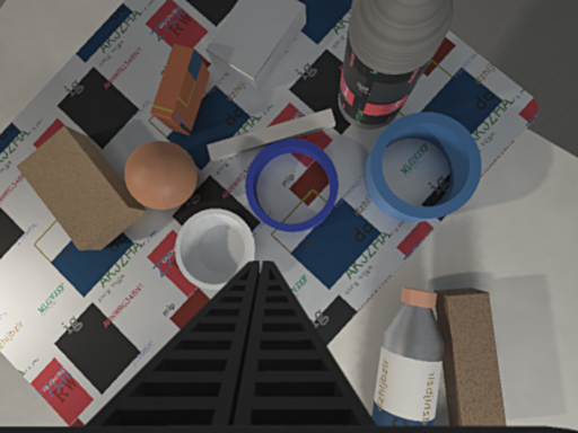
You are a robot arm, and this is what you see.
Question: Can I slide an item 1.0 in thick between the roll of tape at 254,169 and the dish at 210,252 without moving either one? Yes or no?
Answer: No

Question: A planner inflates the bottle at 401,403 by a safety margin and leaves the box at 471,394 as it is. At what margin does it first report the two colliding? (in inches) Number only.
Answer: 0.2

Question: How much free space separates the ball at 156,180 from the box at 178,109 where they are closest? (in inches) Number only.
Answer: 0.7

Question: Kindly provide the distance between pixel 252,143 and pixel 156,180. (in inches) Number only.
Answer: 4.1

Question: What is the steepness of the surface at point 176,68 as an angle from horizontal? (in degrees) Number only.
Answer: 0

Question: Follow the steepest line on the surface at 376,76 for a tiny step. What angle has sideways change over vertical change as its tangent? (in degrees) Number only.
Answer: 0

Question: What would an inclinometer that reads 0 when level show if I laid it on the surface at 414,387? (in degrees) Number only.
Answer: 1

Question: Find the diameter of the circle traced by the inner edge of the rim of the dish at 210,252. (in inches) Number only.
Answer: 2.7

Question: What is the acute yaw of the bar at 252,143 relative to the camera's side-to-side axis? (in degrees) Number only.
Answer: 15

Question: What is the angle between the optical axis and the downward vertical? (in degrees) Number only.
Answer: 6

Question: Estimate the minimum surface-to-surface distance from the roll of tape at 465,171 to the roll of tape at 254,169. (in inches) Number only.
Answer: 1.1

